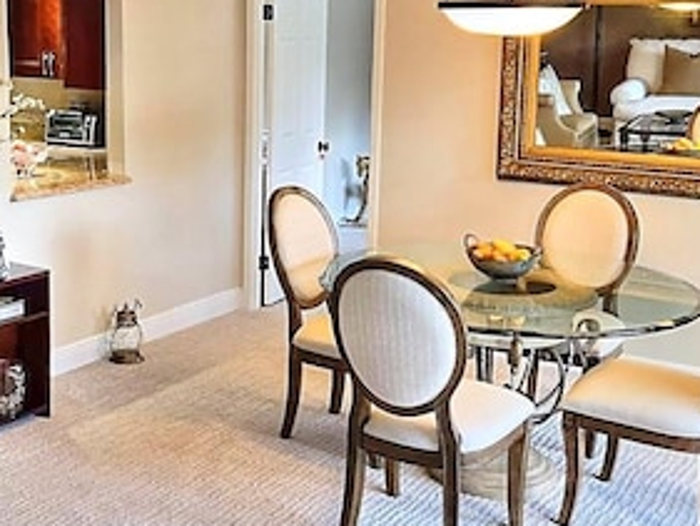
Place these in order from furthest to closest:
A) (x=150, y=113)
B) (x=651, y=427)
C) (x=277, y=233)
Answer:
1. (x=150, y=113)
2. (x=277, y=233)
3. (x=651, y=427)

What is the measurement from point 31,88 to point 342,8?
3075 mm

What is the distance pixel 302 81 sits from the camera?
21.0 ft

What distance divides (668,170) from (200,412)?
2389 millimetres

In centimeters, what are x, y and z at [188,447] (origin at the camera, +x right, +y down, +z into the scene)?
(-66, 74, 421)

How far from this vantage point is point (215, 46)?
5.76 m

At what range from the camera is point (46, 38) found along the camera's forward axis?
5728mm

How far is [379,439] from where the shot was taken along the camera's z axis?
11.1 feet

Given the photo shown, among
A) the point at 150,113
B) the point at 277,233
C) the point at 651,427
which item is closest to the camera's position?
the point at 651,427

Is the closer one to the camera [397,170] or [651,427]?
[651,427]

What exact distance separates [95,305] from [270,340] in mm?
992

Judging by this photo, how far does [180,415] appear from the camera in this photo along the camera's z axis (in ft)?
14.9

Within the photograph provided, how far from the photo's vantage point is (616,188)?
4.96m

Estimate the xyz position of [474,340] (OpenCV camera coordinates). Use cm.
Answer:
(44, 27, 380)

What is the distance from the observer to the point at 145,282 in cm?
555

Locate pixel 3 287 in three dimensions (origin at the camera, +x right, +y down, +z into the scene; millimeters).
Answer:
(-1446, 105, 4246)

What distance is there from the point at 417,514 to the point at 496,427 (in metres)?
0.56

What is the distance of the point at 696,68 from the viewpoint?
4762 mm

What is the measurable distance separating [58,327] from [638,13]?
3.11 meters

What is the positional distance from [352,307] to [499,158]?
7.48 ft

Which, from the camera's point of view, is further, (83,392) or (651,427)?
(83,392)

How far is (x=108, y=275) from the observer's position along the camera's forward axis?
529 cm
